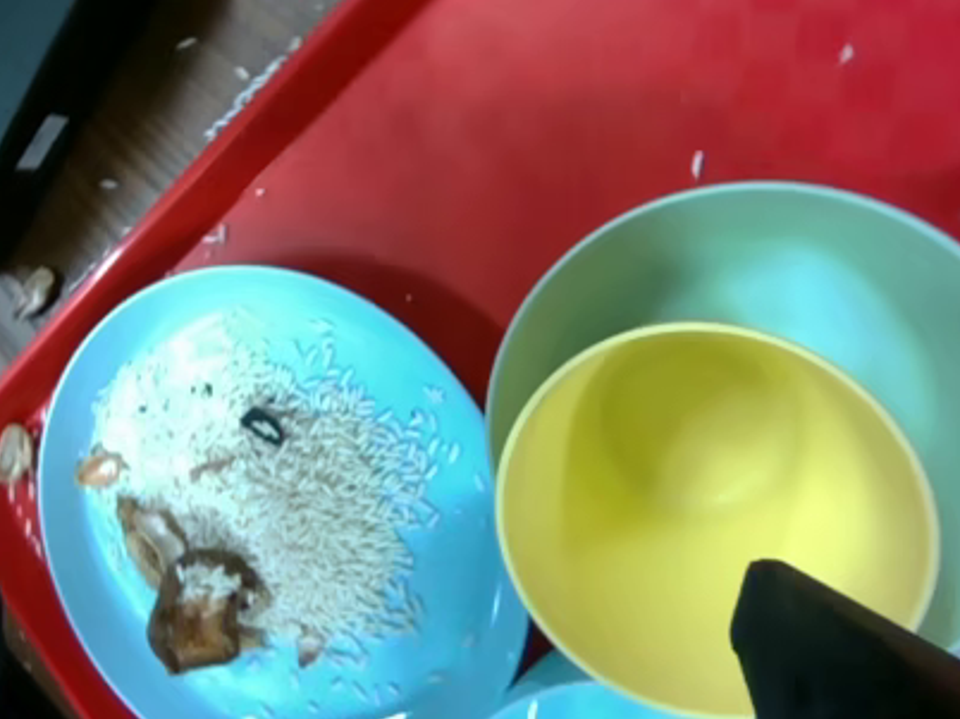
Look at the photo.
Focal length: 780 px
Q: How far forward of the tool tip is the red serving tray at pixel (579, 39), along the tool axis? Round it.
A: 6 inches
Q: Is the red serving tray on the gripper's right or left side?
A: right
Q: Gripper vs the red serving tray in the camera picture: move up or move down to point straight at it?
A: up
